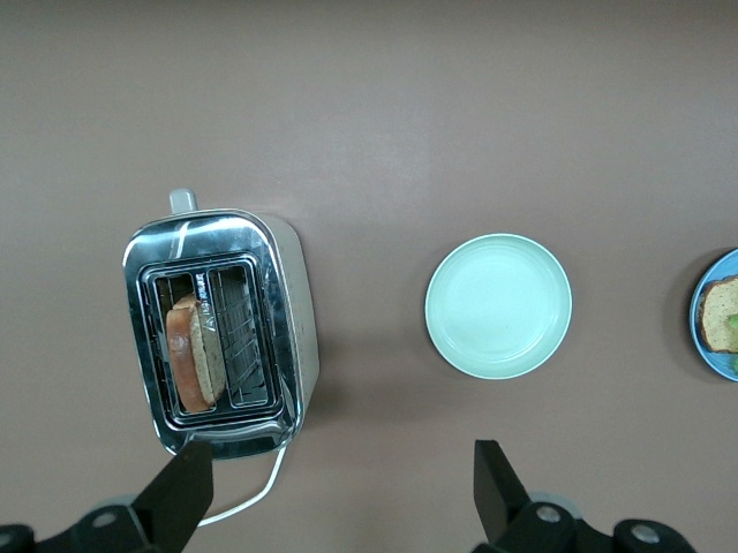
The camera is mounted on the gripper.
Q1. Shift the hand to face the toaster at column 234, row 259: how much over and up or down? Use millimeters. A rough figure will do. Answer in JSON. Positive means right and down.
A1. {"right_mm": -121, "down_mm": -60}

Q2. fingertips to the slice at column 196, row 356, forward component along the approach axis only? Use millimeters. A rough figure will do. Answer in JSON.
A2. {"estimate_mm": 234}

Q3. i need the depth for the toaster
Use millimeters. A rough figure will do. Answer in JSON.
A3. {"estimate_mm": 423}

